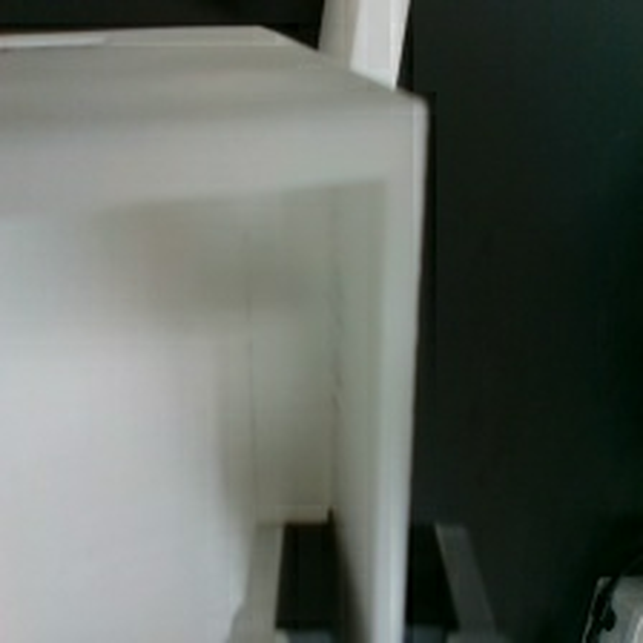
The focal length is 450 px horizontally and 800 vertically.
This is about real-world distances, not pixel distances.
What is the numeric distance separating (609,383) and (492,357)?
0.384 feet

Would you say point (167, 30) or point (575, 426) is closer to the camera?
point (167, 30)

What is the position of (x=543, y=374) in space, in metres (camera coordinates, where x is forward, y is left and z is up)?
(0.282, -0.135, -0.020)

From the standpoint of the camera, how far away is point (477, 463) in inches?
10.68

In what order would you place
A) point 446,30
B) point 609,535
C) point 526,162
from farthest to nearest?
point 609,535 > point 526,162 > point 446,30

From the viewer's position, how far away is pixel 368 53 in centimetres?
16.1

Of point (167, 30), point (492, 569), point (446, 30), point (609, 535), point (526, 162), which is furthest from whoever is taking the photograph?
point (609, 535)

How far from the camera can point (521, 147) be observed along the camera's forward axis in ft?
0.780

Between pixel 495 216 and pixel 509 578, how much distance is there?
15.0 cm

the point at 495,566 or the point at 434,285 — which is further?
the point at 495,566

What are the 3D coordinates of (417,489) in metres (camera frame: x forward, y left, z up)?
(0.253, -0.051, -0.054)

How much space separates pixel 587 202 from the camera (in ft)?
0.881

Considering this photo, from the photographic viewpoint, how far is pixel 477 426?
265 millimetres

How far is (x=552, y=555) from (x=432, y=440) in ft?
0.457

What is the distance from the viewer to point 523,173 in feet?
0.795

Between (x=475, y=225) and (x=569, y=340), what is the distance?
9.9 cm

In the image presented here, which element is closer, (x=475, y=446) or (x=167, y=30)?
(x=167, y=30)

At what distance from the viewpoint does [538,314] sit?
26.9 cm

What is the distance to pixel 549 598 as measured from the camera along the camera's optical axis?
335 millimetres

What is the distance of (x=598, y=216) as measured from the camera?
0.904ft

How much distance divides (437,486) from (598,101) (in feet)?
0.500

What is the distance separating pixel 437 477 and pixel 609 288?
14.0 centimetres

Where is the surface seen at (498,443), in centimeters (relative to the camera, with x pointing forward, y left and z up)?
(27.6, -10.4, -4.3)
